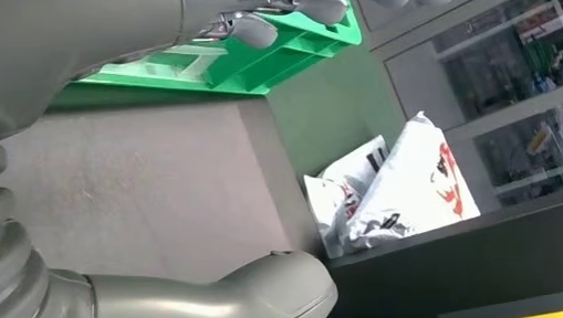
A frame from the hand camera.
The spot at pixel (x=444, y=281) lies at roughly 11.9 inches from the camera.
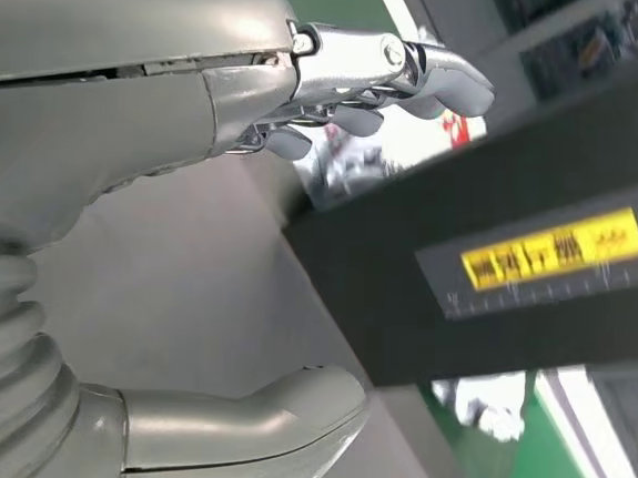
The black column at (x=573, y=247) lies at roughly 9.4 inches from the camera.
